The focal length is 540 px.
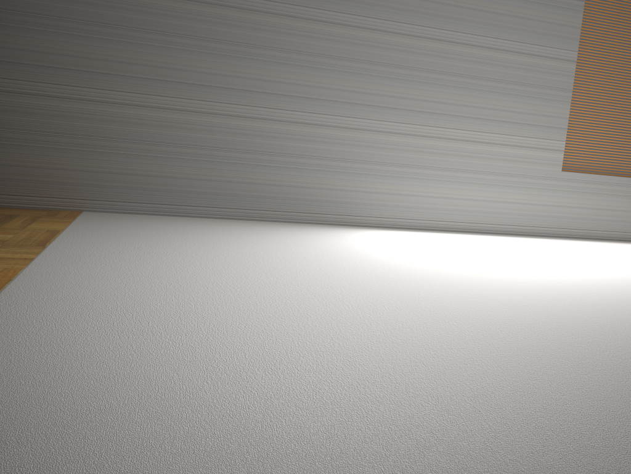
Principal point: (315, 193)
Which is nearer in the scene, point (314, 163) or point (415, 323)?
point (415, 323)

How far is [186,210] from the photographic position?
4498 millimetres

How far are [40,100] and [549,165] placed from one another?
4572 millimetres

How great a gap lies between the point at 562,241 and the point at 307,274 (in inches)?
131

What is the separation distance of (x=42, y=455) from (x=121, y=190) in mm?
3388

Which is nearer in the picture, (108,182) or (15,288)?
(15,288)

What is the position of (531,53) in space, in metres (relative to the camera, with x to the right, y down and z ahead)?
(2.05, -1.33, 5.17)

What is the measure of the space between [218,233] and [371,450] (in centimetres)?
276

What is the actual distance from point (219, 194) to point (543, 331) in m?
2.90

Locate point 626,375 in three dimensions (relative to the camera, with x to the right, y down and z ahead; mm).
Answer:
(1102, 645, 1930)

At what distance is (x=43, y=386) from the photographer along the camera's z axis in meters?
1.45

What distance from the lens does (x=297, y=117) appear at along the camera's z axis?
15.3 feet

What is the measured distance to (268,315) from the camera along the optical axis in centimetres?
221

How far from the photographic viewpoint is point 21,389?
1425mm

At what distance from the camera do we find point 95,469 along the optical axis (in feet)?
3.69

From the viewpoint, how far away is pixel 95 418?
51.9 inches

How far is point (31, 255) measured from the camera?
2.79 meters

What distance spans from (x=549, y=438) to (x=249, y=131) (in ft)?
11.6

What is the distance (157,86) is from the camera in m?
4.33

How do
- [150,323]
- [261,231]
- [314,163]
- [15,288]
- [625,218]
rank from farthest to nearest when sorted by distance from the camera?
1. [625,218]
2. [314,163]
3. [261,231]
4. [15,288]
5. [150,323]

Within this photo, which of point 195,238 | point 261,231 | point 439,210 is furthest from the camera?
point 439,210

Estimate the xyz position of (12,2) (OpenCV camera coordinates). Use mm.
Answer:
(-2231, -1403, 4004)
